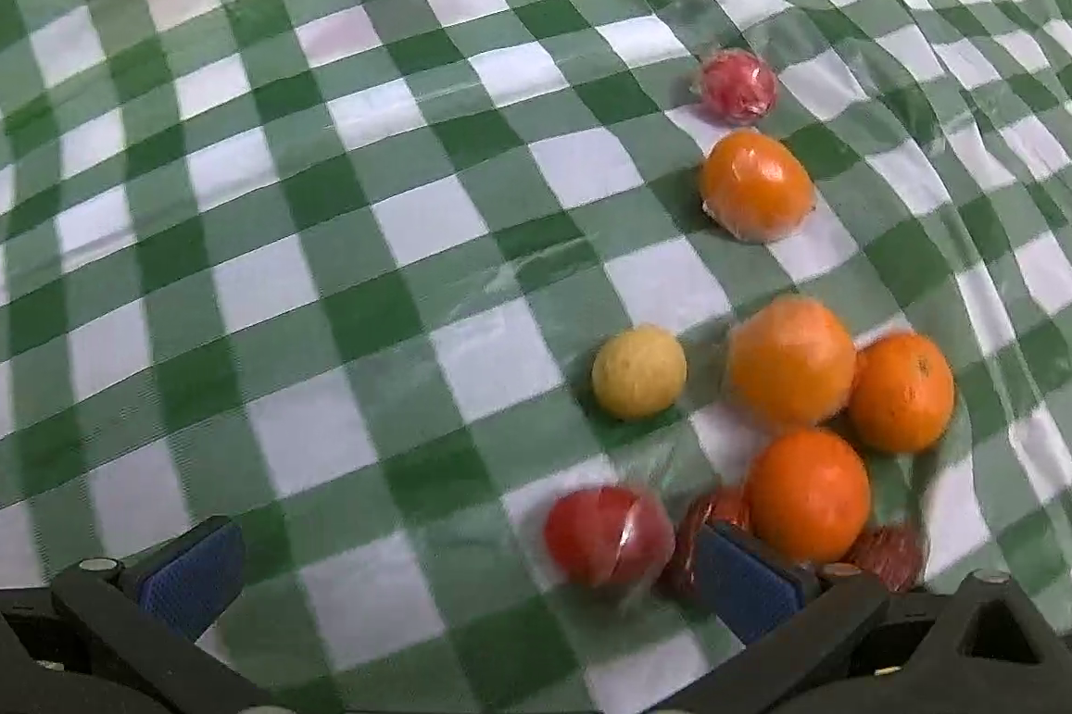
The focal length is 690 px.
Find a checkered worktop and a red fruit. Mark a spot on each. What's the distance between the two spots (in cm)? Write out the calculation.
Checkered worktop: pixel (217, 203), depth ≈ 24.4 cm
Red fruit: pixel (608, 536), depth ≈ 16.6 cm
Offset in the image plane ≈ 16.7 cm
Depth offset = 24.4 - 16.6 = 7.8 cm
Distance = √(offset in the image plane² + depth offset²) = √(16.7² + 7.8²) = 18.4 cm
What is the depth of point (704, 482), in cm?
19.0
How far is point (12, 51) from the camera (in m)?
0.256
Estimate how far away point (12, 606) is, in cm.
7.8
